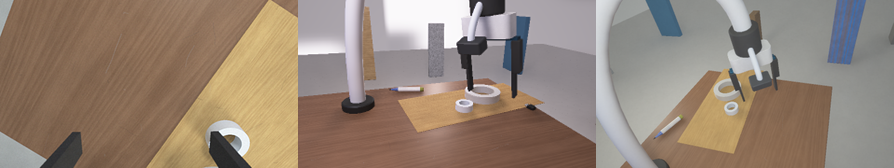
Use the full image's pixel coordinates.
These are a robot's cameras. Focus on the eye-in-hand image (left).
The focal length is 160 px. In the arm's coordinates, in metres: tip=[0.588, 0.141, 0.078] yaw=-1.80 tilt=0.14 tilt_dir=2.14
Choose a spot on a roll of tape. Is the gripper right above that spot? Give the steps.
Roll of tape: pixel (230, 129)
Going straight down, the gripper lands at: (152, 97)
Offset right in the image ≈ 0.101 m
Offset up in the image ≈ -0.031 m
Image right, in the arm's axes = (cos(yaw), sin(yaw)) = (cos(-1.80), sin(-1.80)) = (-0.227, -0.974)
Image up, in the arm's axes = (-sin(yaw), cos(yaw)) = (0.974, -0.227)
Move = offset right × image right + offset up × image up = 0.101 × (-0.227, -0.974) + (-0.031) × (0.974, -0.227) = (-0.053, -0.091) m
New position = tip + move = (0.588, 0.141) + (-0.053, -0.091) = (0.535, 0.050) m
Length of the move = √((-0.053)² + (-0.091)²) = 0.105 m
Lined up (within 0.02 m)? 0.105 ≥ 0.02, so no
